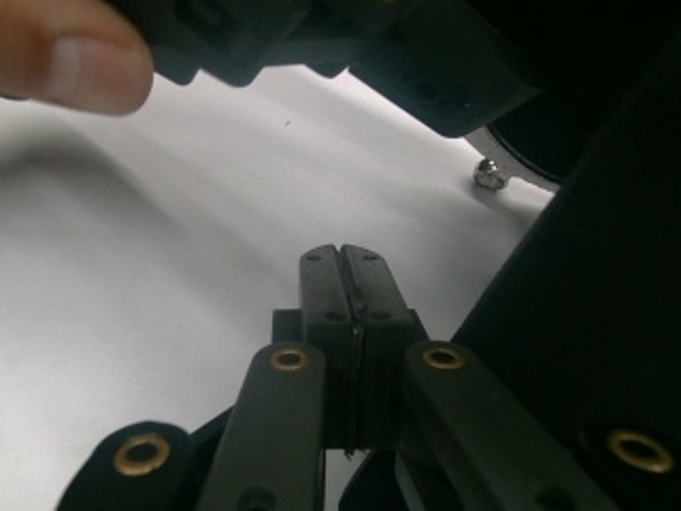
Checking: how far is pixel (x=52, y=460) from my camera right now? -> roughly 4.0 inches
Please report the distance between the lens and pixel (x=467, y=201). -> roughly 6.5 inches
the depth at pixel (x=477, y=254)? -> roughly 5.9 inches
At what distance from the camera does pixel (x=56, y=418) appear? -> roughly 4.2 inches
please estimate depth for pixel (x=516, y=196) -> roughly 6.6 inches
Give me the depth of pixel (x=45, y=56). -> roughly 2.9 inches
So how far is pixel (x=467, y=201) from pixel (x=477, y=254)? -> roughly 0.9 inches
